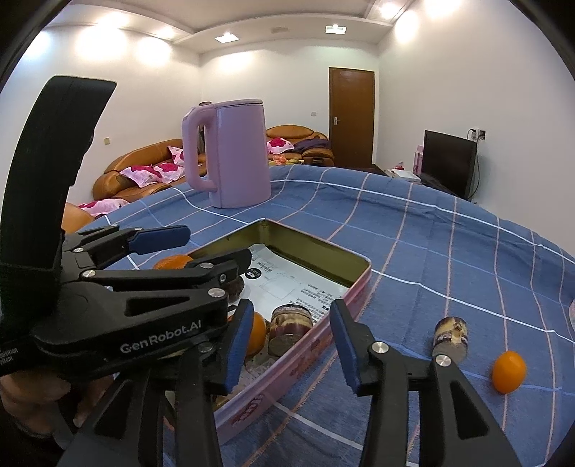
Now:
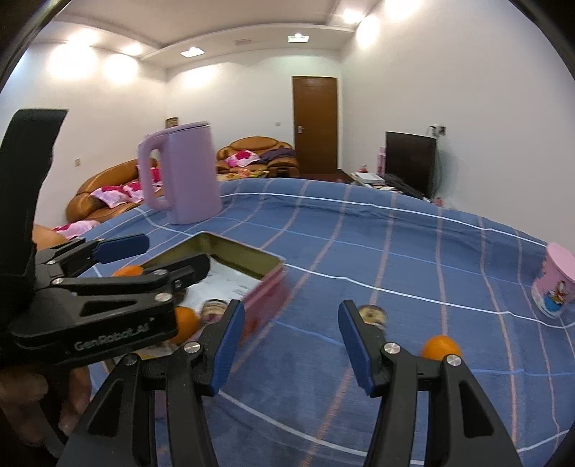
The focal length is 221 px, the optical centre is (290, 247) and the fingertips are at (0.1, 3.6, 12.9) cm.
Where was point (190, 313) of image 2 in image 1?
[258, 318]
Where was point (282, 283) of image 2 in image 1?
[365, 288]
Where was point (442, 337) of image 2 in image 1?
[511, 353]
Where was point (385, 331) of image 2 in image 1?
[468, 345]
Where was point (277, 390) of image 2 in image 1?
[358, 410]
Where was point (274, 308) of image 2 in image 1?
[353, 315]
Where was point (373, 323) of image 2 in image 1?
[461, 337]
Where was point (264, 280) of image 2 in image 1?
[354, 284]
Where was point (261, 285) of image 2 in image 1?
[352, 290]
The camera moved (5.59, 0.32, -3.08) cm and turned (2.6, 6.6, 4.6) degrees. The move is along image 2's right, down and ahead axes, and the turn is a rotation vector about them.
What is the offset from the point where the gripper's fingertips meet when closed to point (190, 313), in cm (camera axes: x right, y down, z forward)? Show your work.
Same point in image 1: (258, 318)
Lens distortion: too large to triangulate
Estimated depth ~ 18.7 cm
Right of the camera ~ -9.4 cm
Down from the camera ~ 6.2 cm
From the fingertips = (right, down, depth) - fingertips = (-9.4, 6.2, 18.7) - (0.1, 3.6, 12.9) = (-9.5, 2.6, 5.8) cm
Between the fingers? no
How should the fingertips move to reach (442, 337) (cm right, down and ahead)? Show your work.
Same point in image 1: (511, 353)
Lens distortion: too large to triangulate
Estimated depth ~ 14.6 cm
Right of the camera ~ 13.1 cm
Down from the camera ~ 7.8 cm
From the fingertips = (right, down, depth) - fingertips = (13.1, 7.8, 14.6) - (0.1, 3.6, 12.9) = (13.0, 4.2, 1.7) cm
Between the fingers? no
